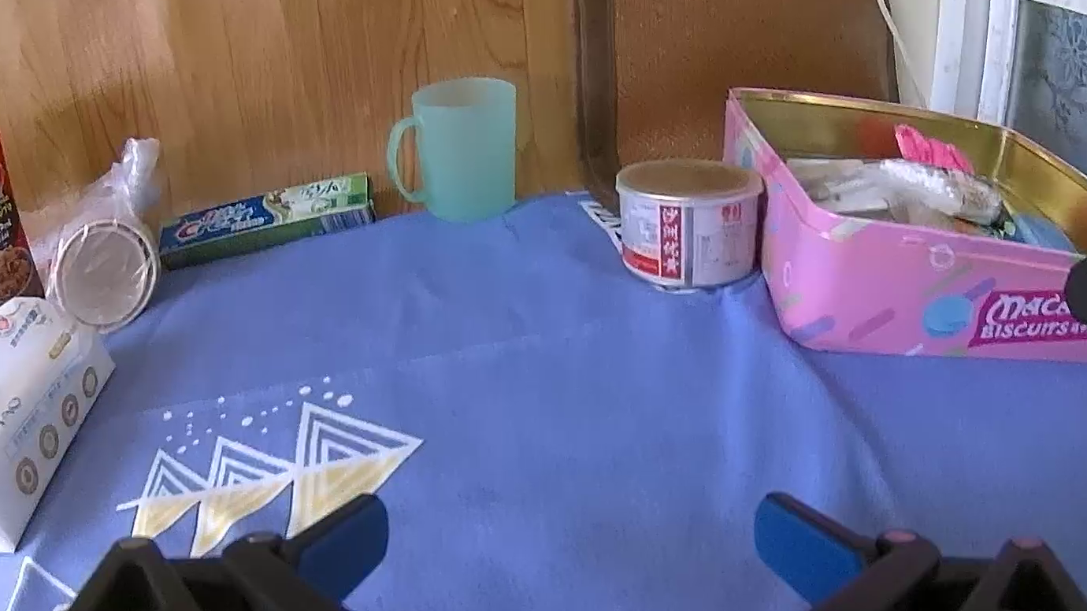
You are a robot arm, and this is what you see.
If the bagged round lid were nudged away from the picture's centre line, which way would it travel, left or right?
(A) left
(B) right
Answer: A
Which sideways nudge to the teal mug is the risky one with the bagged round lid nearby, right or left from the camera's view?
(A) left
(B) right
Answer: A
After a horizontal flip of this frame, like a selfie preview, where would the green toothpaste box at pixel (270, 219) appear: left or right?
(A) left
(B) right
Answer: B
